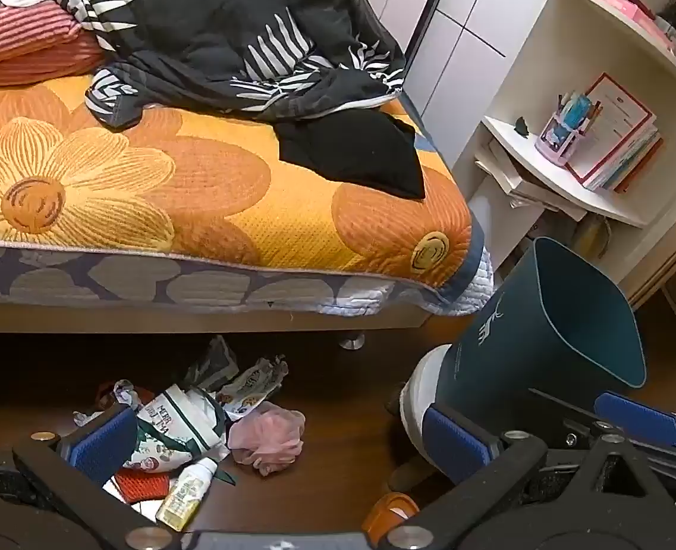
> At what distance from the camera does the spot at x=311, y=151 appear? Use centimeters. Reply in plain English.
Looking through the camera, the spot at x=311, y=151 is about 64.8 centimeters away.
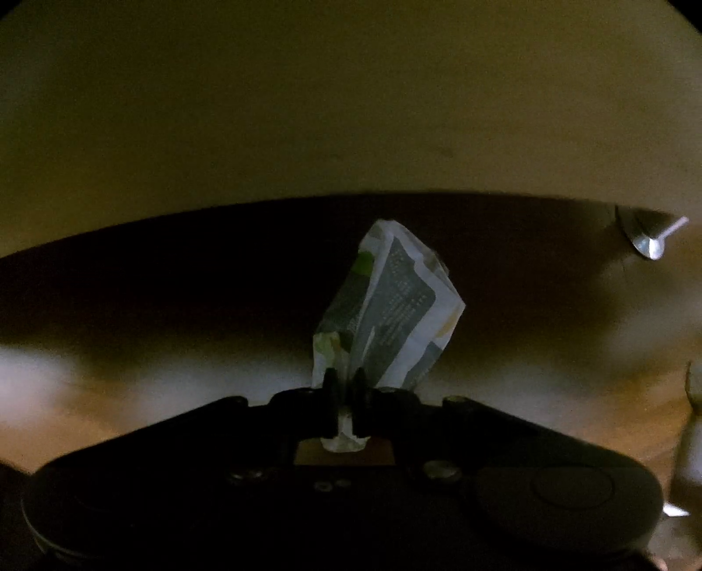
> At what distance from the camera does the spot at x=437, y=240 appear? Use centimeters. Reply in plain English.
Looking through the camera, the spot at x=437, y=240 is about 26.6 centimeters away.
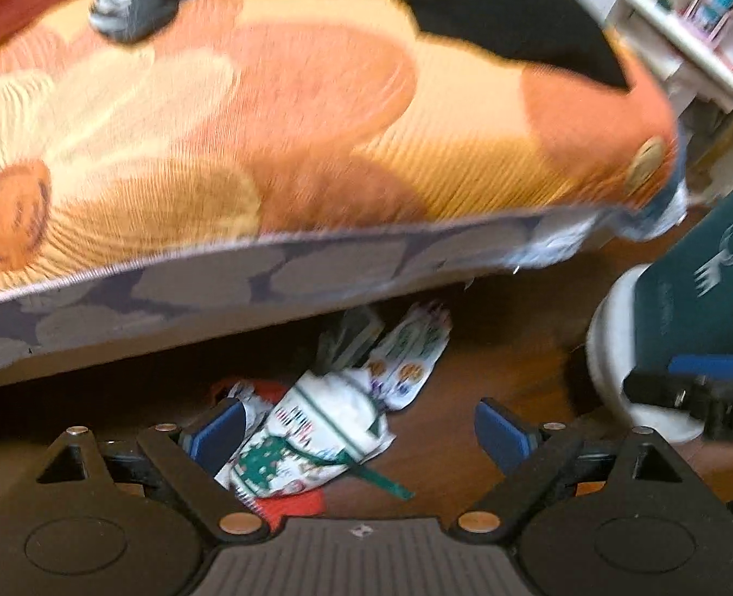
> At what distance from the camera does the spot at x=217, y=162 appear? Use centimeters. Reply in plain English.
Looking through the camera, the spot at x=217, y=162 is about 21.6 centimeters away.
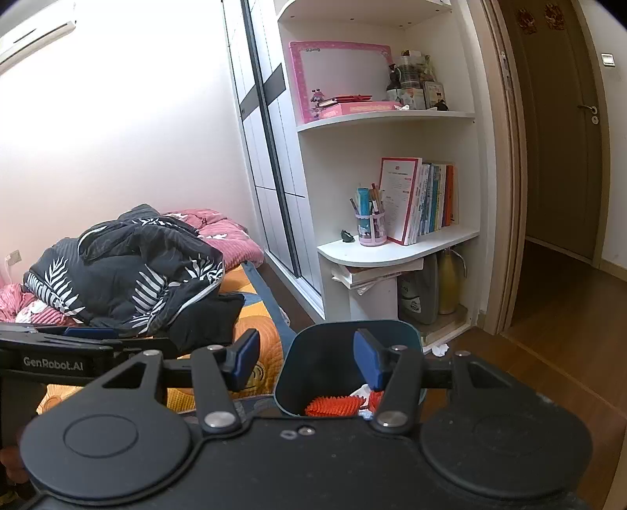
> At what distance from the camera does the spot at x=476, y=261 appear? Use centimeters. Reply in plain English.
Looking through the camera, the spot at x=476, y=261 is about 99.6 centimeters away.
